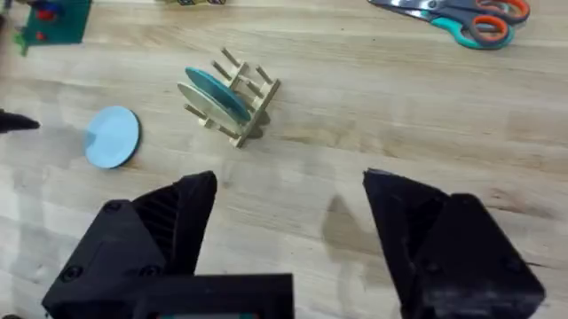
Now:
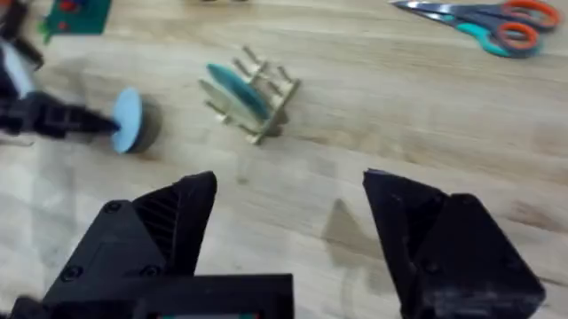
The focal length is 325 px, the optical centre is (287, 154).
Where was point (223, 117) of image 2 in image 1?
[204, 121]
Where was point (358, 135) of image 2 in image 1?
[339, 132]
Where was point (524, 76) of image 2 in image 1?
[497, 67]
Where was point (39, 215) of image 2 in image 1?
[24, 233]
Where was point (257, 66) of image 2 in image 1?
[237, 69]
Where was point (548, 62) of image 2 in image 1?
[518, 52]
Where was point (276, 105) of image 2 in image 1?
[257, 106]
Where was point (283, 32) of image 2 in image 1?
[261, 34]
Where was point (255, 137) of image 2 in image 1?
[237, 140]
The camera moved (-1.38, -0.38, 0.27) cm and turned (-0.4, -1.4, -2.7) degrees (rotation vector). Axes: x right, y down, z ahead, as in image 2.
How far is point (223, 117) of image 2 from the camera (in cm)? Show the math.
In image 1: (204, 121)
Lens distortion: small
Corrected for the turn = (204, 121) rotated by (0.4, 1.4, 2.7) degrees = (214, 115)
Disparity in x = 214 − 223 = -9 px, too small to triangulate
Estimated depth ≈ 52.7 cm
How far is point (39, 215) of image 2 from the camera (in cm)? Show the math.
In image 1: (24, 233)
Lens distortion: small
Corrected for the turn = (24, 233) rotated by (0.4, 1.4, 2.7) degrees = (34, 217)
Disparity in x = 34 − 39 = -5 px, too small to triangulate
Estimated depth ≈ 60.7 cm
